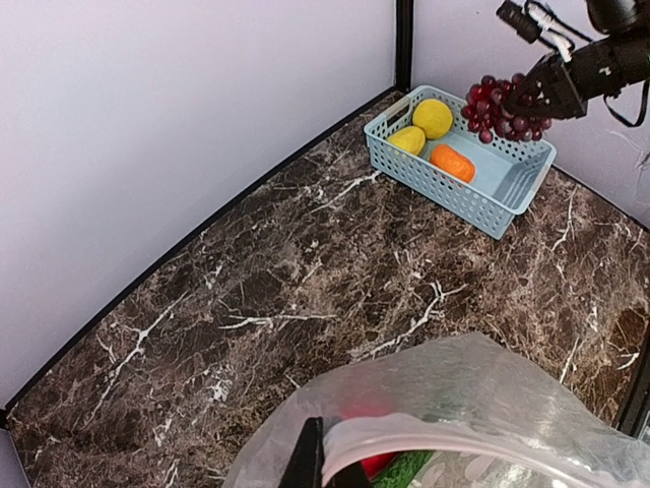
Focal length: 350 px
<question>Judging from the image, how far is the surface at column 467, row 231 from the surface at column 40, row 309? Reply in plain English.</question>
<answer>~70.9 cm</answer>
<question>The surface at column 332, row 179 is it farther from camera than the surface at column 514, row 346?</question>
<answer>Yep</answer>
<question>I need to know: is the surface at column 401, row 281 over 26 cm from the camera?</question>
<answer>Yep</answer>
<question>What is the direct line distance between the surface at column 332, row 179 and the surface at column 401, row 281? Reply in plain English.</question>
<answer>Around 23.3 cm, point to point.</answer>
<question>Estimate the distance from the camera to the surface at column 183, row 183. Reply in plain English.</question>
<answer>The surface at column 183, row 183 sits about 54.2 cm away.</answer>
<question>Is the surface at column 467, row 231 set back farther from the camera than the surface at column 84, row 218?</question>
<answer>Yep</answer>
